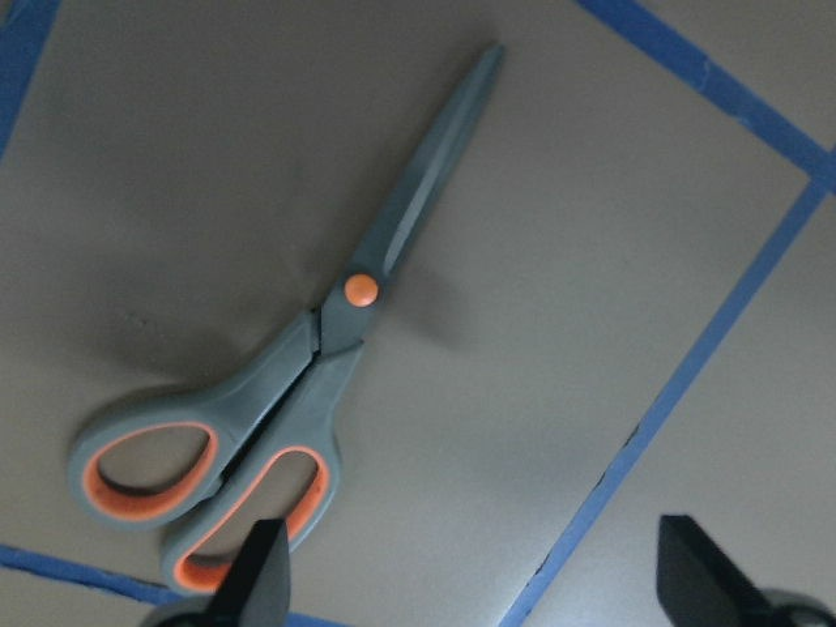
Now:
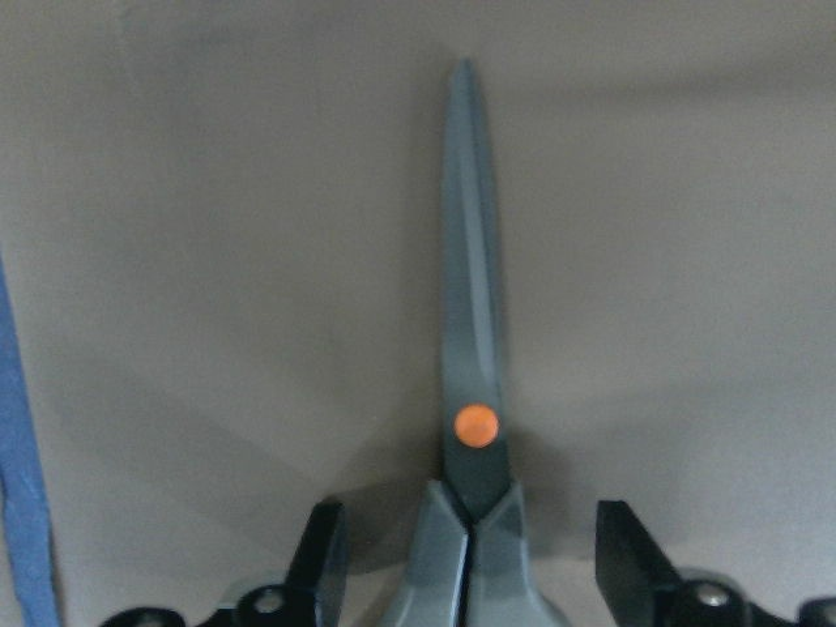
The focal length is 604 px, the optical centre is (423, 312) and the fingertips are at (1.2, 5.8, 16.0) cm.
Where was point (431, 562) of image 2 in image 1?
[276, 363]
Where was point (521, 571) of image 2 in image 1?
[331, 402]
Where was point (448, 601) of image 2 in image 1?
[272, 395]
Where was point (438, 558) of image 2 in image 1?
[282, 363]
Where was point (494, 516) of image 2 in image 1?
[336, 360]
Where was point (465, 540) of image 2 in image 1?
[307, 362]
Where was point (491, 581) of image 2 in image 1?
[308, 398]
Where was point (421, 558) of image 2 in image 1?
[271, 357]
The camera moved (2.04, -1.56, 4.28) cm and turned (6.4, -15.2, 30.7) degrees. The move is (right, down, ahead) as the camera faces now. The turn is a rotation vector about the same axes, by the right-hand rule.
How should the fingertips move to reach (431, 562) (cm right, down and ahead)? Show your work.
In image 1: (276, 363)
Lens distortion: small
Corrected for the turn = (276, 363) rotated by (-6.4, 15.2, -30.7) degrees = (495, 454)
Disparity in y = 454 - 562 = -108 px
Pixels from centre = 454 - 312 = 142 px
Depth = (focal length * move down - pixels from centre * move ahead) / disparity = (604 * (-1.56) - 142 * 4.28) / (-108) = (-942.24 - 607.76) / (-108) = -1550 / (-108) = 14.4 cm
Right of the camera = (x - centre x) * depth / focal length = (431 - 423) * 14.4 / 604 = 0.2 cm
Down from the camera = (y - centre y) * depth / focal length = (562 - 312) * 14.4 / 604 = 6.0 cm
Offset = (right, down, depth) - fingertips = (0.2, 6.0, 14.4) - (1.2, 5.8, 16.0) = (-1.0, 0.2, -1.6) cm
Between the fingers? yes
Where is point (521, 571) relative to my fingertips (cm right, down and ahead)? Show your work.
In image 1: (331, 402)
Lens distortion: small
Corrected for the turn = (331, 402) rotated by (-6.4, 15.2, -30.7) degrees = (564, 463)
Disparity in y = 463 - 571 = -108 px
Pixels from centre = 463 - 312 = 151 px
Depth = (focal length * move down - pixels from centre * move ahead) / disparity = (604 * (-1.56) - 151 * 4.28) / (-108) = (-942.24 - 646.28) / (-108) = -1588.52 / (-108) = 14.7 cm
Right of the camera = (x - centre x) * depth / focal length = (521 - 423) * 14.7 / 604 = 2.4 cm
Down from the camera = (y - centre y) * depth / focal length = (571 - 312) * 14.7 / 604 = 6.3 cm
Offset = (right, down, depth) - fingertips = (2.4, 6.3, 14.7) - (1.2, 5.8, 16.0) = (1.2, 0.5, -1.3) cm
Between the fingers? yes
